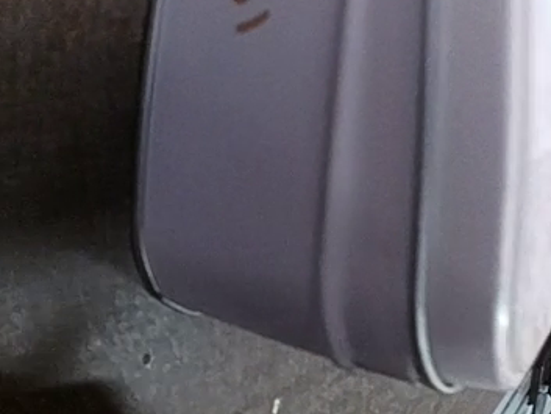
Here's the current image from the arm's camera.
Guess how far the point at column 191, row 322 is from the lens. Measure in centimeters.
11.3 cm
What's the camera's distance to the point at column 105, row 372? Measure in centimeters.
9.6 cm
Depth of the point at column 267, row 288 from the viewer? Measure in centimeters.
7.6 cm
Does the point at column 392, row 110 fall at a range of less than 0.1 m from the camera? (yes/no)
Yes
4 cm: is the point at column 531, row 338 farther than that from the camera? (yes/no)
Yes
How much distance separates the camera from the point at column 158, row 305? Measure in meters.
0.105 m
